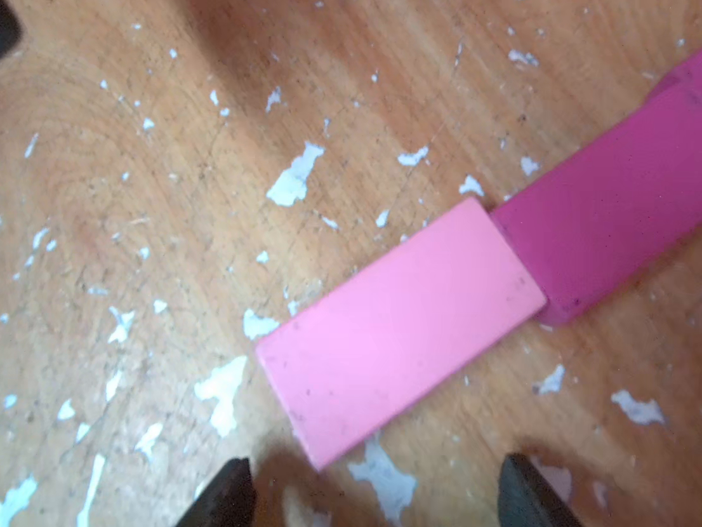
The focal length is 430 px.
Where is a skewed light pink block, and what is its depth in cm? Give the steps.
Location: (447, 293)
Edge pixels: (284, 408), (513, 252)
Span in the image = sqrt((513 - 284)^2 + (408 - 252)^2) = 277 px
Physical span: about 6.1 cm
Depth = focal length * physical span / span in the image = 430 * 6.1 / 277 = 9.5 cm
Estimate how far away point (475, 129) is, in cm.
12.5
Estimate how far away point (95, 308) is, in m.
0.117
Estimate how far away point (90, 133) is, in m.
0.133
